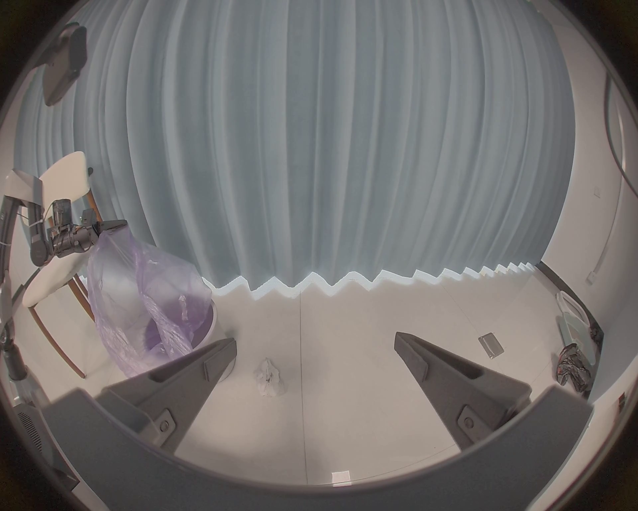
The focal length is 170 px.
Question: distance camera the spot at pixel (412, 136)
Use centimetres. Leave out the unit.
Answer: 45.2

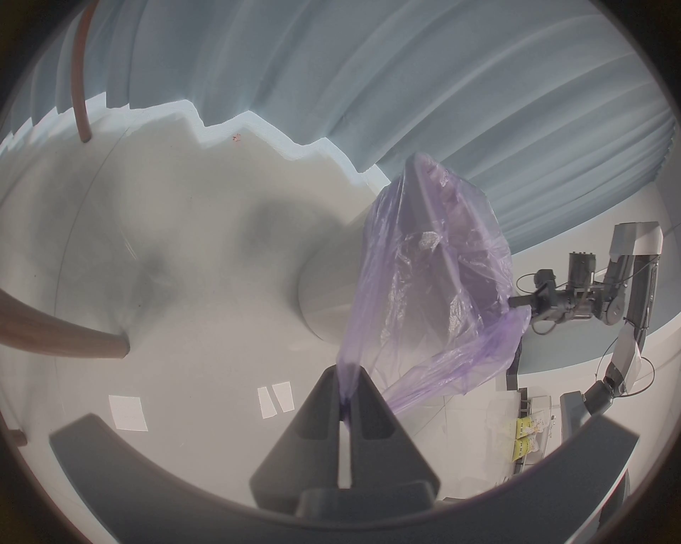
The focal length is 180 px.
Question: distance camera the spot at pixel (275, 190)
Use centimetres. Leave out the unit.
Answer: 33.1

